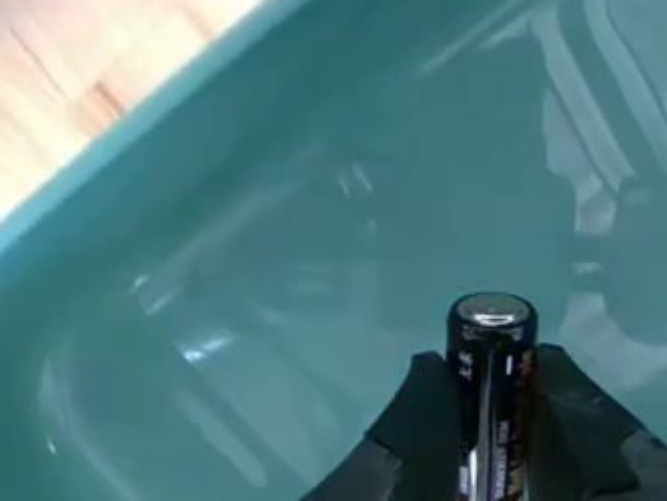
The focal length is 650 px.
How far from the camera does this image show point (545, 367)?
9.2cm

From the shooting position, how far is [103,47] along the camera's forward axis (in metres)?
0.14

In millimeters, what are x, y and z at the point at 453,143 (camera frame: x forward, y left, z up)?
(124, -23, 20)

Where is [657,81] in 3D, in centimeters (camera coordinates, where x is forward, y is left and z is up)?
(11.4, -5.9, 3.1)

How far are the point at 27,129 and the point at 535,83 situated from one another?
10.3 cm

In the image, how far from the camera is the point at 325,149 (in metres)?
0.13

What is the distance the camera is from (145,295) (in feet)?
0.47

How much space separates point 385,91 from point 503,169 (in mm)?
27

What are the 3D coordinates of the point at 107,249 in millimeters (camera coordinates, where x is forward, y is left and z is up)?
(131, 43, 0)

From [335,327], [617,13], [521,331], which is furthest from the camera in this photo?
[335,327]

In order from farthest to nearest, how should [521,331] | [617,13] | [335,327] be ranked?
1. [335,327]
2. [617,13]
3. [521,331]

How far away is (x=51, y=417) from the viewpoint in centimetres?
15.1

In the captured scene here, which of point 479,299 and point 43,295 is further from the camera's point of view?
point 43,295

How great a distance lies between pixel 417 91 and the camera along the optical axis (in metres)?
0.12

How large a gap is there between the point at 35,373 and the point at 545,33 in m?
0.12

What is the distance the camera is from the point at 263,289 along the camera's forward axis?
0.452 feet

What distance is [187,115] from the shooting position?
9.3 cm

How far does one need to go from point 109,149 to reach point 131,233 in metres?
0.04

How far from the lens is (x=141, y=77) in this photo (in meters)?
0.14

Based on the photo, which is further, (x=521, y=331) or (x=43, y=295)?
(x=43, y=295)

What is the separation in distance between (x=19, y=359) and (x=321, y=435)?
0.07m

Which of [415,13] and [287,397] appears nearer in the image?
[415,13]

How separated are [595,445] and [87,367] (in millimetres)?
115
